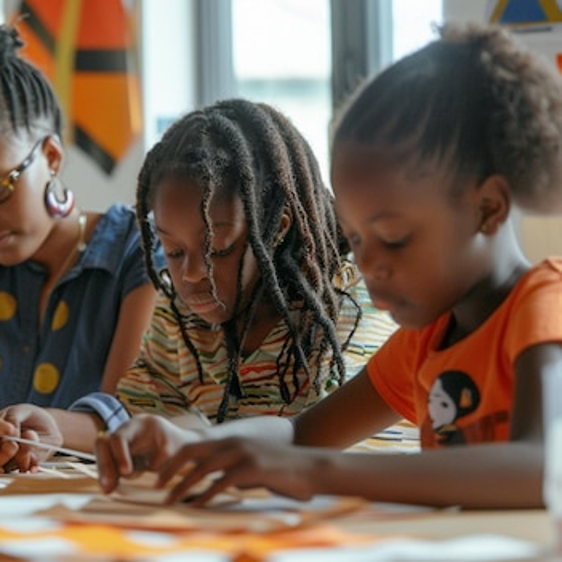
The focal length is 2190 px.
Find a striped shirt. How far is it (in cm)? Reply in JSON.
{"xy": [255, 372], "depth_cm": 284.1}
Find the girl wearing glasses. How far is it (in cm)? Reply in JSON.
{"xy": [16, 247], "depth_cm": 329.1}
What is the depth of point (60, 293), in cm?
331.1
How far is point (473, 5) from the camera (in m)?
3.77
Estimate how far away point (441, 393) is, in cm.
236.3
